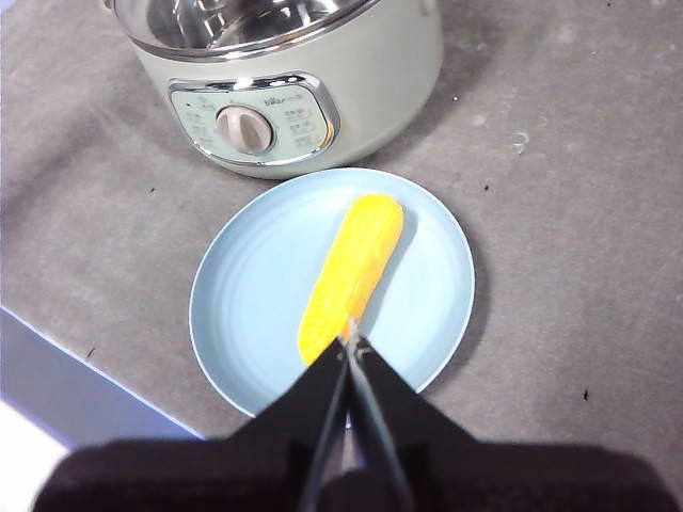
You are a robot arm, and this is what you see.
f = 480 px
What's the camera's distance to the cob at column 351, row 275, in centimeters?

31.4 cm.

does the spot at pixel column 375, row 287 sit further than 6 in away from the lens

Yep.

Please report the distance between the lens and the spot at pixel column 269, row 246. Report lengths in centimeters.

37.9 cm.

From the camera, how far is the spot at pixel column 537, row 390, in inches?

11.4 in.

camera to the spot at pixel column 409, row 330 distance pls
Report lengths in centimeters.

32.1 cm.

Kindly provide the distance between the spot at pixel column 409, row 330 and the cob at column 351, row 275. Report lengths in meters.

0.054 m.

